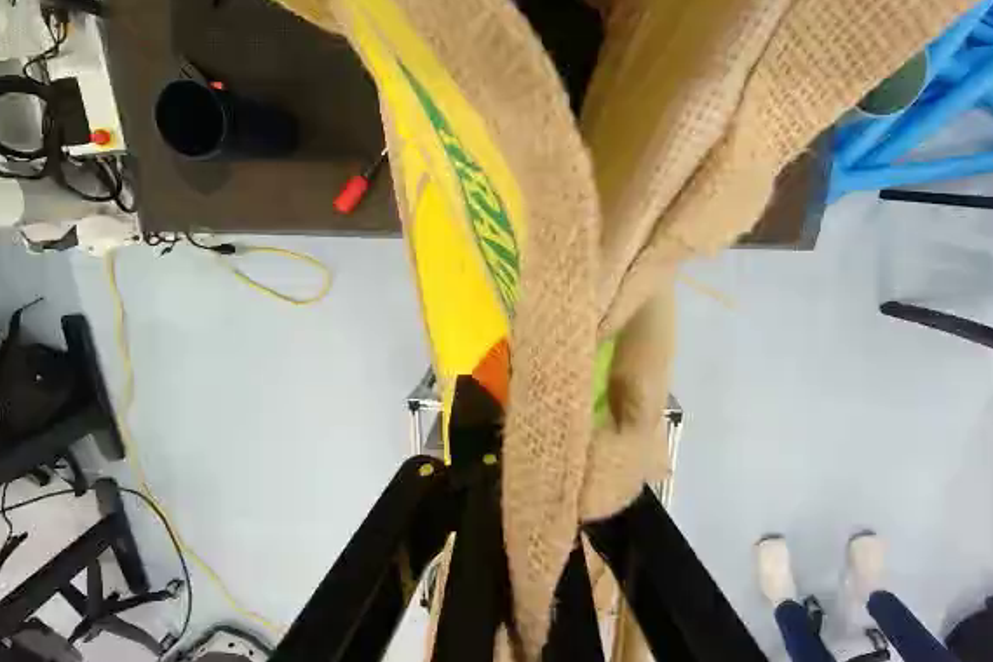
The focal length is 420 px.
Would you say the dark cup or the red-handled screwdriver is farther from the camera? That would be the red-handled screwdriver.
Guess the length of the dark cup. It's about 0.178 meters long.
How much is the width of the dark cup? The dark cup: about 0.077 meters.
